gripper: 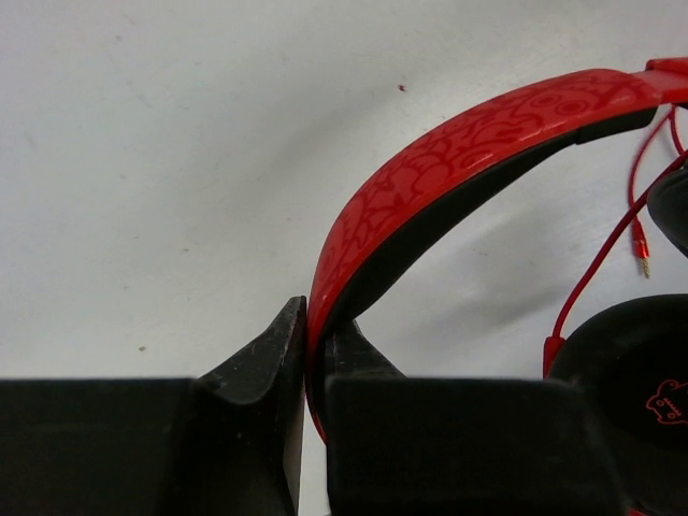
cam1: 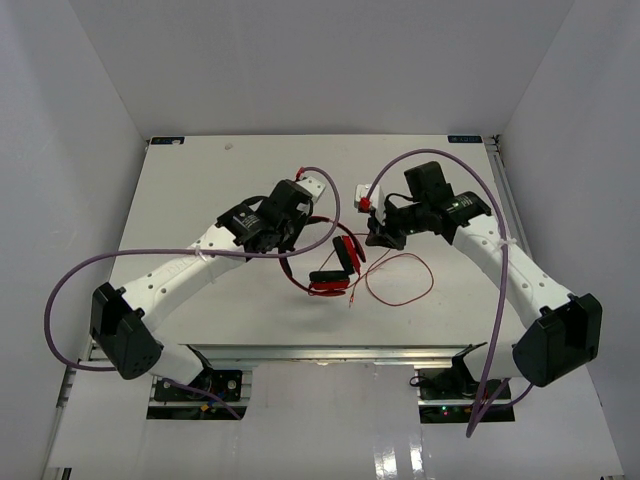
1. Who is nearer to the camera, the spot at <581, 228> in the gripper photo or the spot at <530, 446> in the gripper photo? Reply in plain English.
Pretty sure it's the spot at <530, 446> in the gripper photo.
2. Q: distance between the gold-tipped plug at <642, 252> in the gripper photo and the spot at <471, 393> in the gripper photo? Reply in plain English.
The distance is about 31.6 cm.
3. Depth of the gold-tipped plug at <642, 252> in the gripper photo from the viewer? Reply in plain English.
Looks like 28.1 cm.
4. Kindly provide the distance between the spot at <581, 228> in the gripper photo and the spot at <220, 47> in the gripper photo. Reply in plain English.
I'd say 29.1 cm.
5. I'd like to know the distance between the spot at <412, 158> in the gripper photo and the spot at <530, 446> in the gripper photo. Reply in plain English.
Close to 7.7 cm.
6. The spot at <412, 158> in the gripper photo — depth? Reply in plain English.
About 9.8 cm from the camera.
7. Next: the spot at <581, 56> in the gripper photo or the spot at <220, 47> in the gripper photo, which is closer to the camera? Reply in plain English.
The spot at <581, 56> in the gripper photo is the nearer one.
